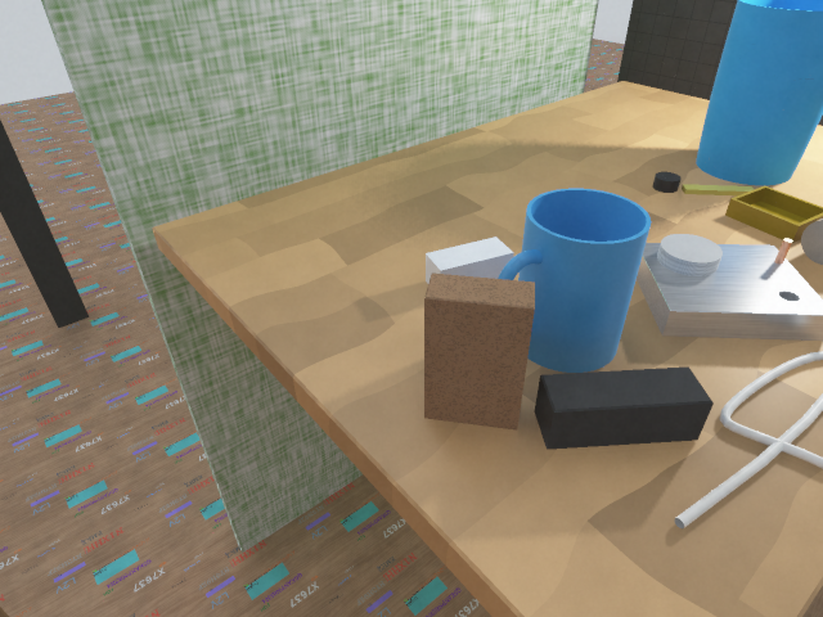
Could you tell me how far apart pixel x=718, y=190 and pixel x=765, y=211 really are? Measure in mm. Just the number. 86
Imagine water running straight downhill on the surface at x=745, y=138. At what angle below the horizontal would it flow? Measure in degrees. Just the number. 87
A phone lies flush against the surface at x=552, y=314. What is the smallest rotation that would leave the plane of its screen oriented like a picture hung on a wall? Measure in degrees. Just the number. 0
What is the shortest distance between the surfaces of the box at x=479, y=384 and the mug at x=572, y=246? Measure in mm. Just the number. 26
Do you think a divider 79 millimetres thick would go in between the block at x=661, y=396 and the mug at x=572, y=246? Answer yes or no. no
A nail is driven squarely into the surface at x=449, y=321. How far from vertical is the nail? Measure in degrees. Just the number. 90
